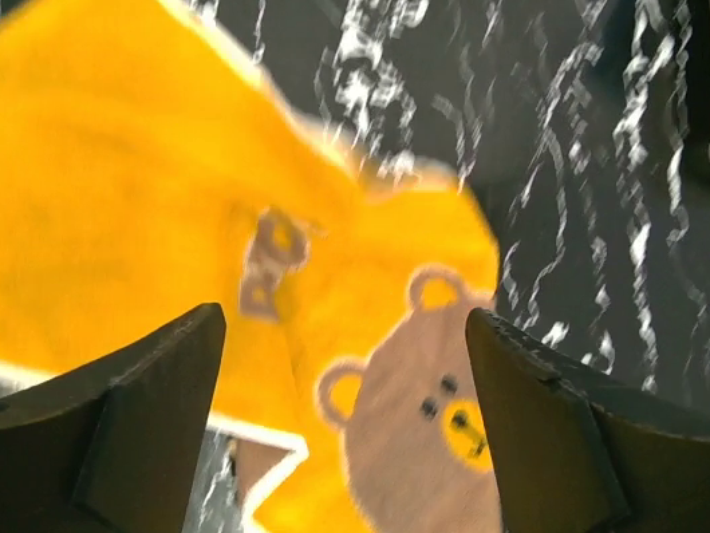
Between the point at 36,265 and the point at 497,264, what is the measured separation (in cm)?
26.4

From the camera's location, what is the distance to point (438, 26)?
1.136 feet

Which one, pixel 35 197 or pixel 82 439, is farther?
pixel 35 197

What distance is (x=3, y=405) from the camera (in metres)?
0.077

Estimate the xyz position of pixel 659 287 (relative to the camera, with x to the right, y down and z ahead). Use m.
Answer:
(0.222, 0.015, 0.380)

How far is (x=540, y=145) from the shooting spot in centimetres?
36.1

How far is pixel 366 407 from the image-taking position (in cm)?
29.5

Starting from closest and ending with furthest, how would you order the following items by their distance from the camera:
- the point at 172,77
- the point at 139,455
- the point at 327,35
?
the point at 139,455
the point at 172,77
the point at 327,35

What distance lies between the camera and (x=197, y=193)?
28.1 cm

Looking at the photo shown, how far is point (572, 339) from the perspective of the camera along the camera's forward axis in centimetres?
35.2

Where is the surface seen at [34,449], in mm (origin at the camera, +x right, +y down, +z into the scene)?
(-39, 22, 63)

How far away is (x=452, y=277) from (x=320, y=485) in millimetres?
141

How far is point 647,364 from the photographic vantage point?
0.369 meters

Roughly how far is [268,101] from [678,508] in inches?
11.26

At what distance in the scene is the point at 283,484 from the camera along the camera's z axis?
0.281 meters

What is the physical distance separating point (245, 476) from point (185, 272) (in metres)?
0.113

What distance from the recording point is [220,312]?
0.488 feet

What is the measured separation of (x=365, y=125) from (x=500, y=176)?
9.8cm

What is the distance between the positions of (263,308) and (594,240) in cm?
23.6

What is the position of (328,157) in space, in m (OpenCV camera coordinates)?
(-0.016, -0.065, 0.311)

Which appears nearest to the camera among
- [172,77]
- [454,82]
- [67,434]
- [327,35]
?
[67,434]

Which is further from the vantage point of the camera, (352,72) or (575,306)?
(575,306)

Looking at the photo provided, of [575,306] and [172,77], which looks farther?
[575,306]
